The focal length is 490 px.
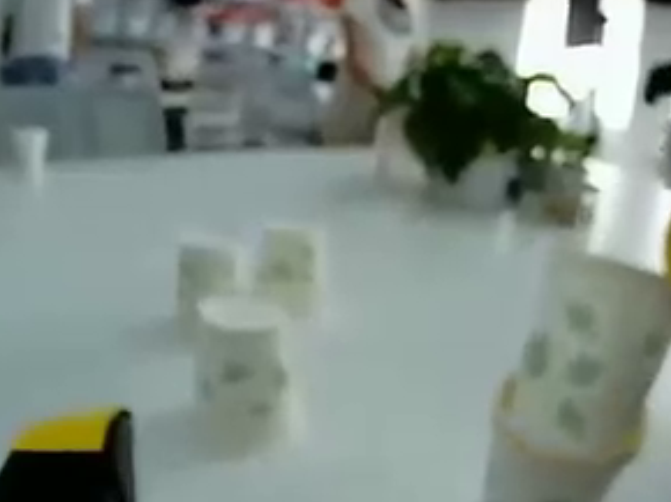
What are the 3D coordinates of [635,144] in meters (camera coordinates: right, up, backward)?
(3.216, 1.105, -4.528)

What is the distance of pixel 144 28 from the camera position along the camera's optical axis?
14.828 ft

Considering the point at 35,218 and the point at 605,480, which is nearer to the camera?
the point at 605,480

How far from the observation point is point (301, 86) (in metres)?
2.743

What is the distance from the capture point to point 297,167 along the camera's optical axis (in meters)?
1.116

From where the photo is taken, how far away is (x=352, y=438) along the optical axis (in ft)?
0.985

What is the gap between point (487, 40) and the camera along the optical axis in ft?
17.898

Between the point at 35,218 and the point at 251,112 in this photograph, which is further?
the point at 251,112

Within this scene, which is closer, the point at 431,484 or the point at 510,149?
the point at 431,484

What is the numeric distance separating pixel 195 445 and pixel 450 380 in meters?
0.196

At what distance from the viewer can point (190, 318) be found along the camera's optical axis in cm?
38.1

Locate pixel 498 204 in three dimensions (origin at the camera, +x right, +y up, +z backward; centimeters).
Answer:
(30.8, 8.5, -89.6)

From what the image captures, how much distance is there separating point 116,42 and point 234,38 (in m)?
1.285

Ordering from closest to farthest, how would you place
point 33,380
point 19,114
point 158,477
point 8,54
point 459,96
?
1. point 158,477
2. point 33,380
3. point 459,96
4. point 19,114
5. point 8,54

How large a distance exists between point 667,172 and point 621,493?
0.645 feet

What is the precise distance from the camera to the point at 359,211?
81.0 centimetres

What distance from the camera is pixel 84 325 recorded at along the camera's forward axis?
388 mm

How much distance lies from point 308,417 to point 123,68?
5.129 m

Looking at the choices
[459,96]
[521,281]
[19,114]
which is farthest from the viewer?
[19,114]

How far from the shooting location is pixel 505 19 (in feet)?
17.240

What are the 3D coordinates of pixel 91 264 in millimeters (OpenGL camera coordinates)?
(-274, -21, -505)

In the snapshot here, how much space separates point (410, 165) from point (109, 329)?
0.758 meters

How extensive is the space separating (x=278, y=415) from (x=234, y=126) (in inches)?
105.97
